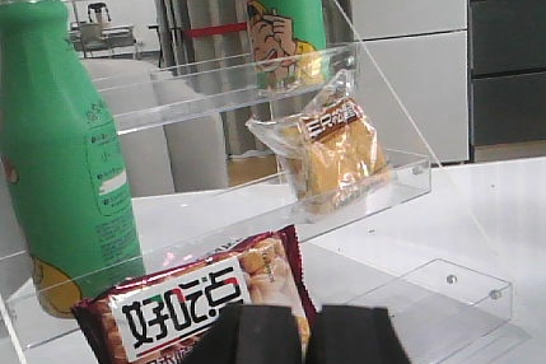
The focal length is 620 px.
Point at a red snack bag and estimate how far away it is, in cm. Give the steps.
Pixel: (143, 325)
Endpoints: (95, 356), (302, 282)
Apparent span = √((302 − 95)² + (356 − 282)²) = 220 px
True span ≈ 13.1 cm
Depth = focal length × true span ÷ apparent span = 620 × 13.1 ÷ 220 = 36.9 cm
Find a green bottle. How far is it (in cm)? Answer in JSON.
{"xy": [55, 127], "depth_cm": 33.9}
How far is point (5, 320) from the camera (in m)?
0.328
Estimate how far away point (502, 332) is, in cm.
49.4
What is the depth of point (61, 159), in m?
0.343
